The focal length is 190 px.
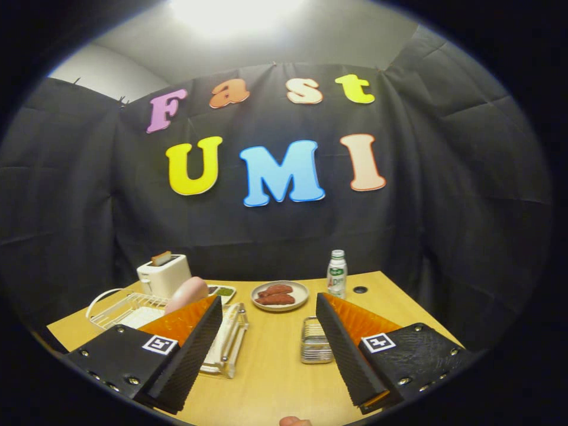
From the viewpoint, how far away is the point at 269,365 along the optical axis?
268mm

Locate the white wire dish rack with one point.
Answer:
(124, 307)

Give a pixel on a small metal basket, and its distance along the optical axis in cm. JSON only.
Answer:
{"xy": [315, 342], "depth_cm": 30.3}

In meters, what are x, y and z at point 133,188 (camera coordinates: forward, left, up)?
(0.803, 0.801, 0.163)

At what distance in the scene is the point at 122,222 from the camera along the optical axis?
810mm

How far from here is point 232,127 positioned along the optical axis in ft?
2.640

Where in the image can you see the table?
[267, 367]

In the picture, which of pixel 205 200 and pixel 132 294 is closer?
pixel 132 294

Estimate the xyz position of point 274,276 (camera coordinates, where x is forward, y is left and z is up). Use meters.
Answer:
(0.810, 0.041, -0.317)

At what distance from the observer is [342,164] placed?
2.606 ft

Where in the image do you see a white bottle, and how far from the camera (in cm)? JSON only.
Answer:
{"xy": [336, 273], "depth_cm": 51.7}

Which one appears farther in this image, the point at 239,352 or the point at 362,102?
the point at 362,102

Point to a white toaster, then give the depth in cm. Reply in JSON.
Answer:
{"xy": [163, 275], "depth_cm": 51.5}

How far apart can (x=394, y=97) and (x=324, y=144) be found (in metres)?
0.550

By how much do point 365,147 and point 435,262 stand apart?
69.0cm

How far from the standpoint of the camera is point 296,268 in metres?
0.807

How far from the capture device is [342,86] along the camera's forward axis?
2.542 feet

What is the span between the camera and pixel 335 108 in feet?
2.573

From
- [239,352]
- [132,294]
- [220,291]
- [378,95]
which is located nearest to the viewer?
[239,352]

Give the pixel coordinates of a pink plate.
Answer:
[187,293]

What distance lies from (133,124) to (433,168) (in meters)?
1.652

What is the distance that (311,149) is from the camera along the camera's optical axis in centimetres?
80.0

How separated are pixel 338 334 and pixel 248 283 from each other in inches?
28.35
